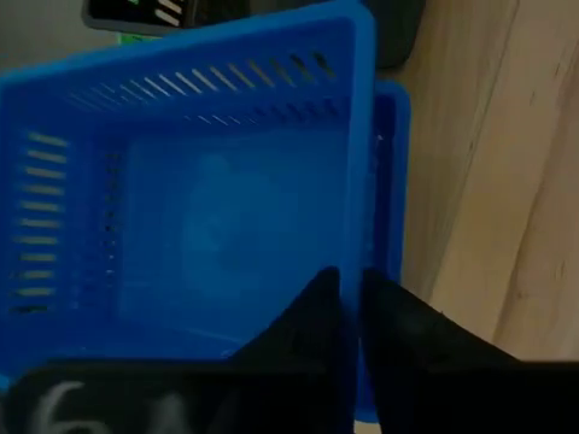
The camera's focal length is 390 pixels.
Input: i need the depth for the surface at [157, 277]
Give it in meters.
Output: 0.206 metres
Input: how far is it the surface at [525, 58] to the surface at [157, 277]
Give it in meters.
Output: 0.286 metres
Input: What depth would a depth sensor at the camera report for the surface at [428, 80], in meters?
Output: 0.297 metres
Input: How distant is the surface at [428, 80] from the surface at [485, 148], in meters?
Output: 0.069 metres
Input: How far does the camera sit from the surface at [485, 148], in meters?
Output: 0.280 metres
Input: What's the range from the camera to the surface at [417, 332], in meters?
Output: 0.067 metres
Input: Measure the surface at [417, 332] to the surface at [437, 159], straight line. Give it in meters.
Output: 0.255 metres
